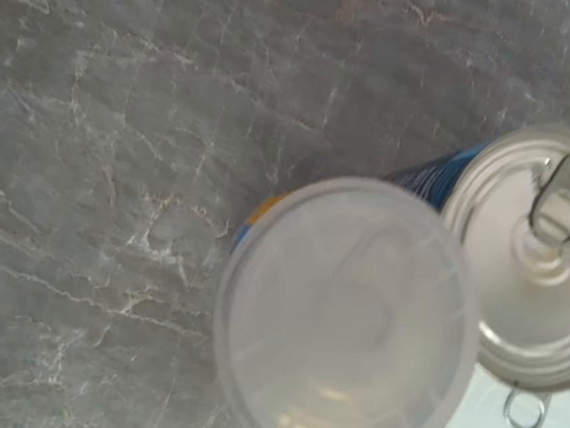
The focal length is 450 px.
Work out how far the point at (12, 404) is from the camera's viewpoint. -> 0.230 m
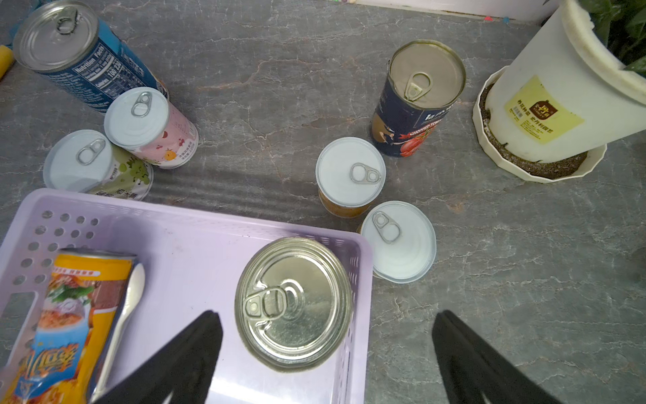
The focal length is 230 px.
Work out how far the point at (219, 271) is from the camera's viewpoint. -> 0.274 m
